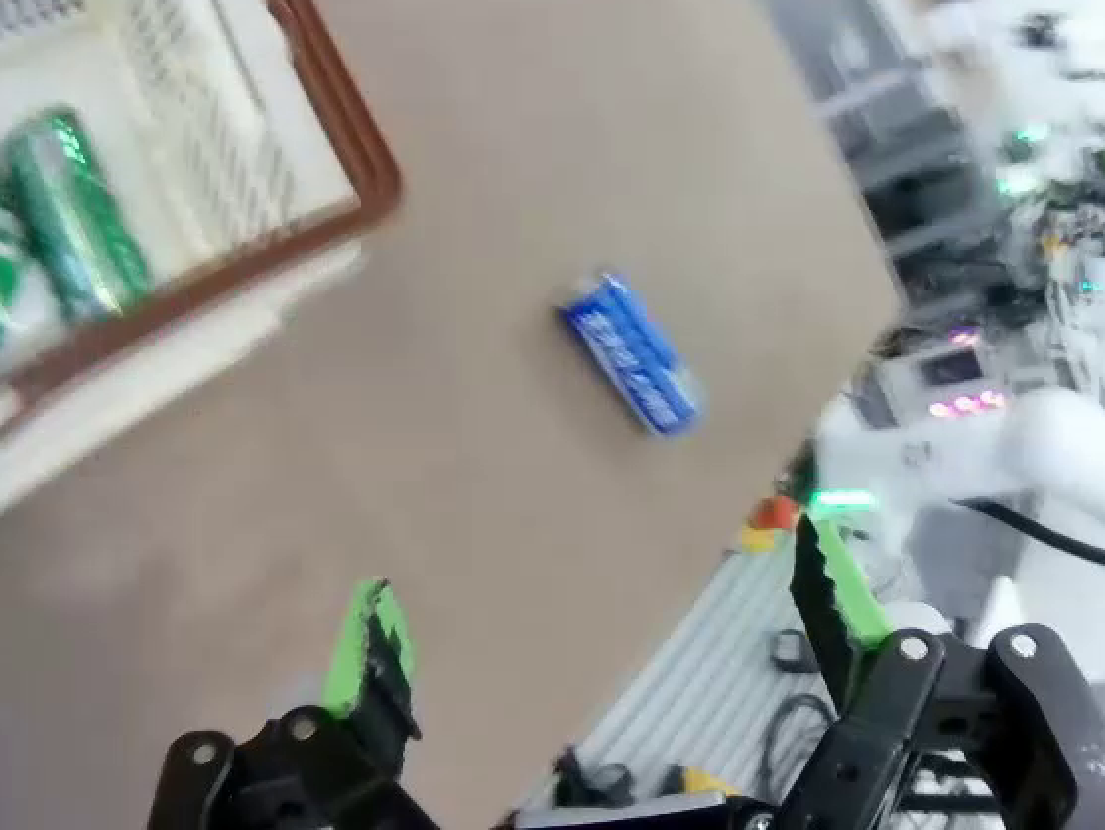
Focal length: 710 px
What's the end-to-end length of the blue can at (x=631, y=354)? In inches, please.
5.3 in

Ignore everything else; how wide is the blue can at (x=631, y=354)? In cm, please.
5.4 cm

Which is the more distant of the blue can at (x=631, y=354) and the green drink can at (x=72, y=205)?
The blue can

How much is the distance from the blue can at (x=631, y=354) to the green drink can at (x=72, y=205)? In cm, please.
39.8 cm

